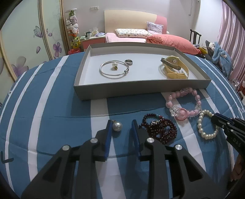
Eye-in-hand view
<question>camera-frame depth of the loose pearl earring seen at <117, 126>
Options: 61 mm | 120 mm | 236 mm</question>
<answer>120 mm</answer>
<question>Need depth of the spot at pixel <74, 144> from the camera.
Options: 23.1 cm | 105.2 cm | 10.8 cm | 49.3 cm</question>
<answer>10.8 cm</answer>
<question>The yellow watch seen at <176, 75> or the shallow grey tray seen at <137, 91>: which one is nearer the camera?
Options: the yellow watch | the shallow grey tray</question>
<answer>the shallow grey tray</answer>
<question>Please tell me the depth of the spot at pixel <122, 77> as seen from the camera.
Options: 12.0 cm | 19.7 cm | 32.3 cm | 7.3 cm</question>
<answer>19.7 cm</answer>
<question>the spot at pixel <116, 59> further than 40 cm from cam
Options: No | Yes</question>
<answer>No</answer>
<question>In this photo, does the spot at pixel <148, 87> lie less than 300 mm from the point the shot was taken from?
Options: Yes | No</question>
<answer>Yes</answer>
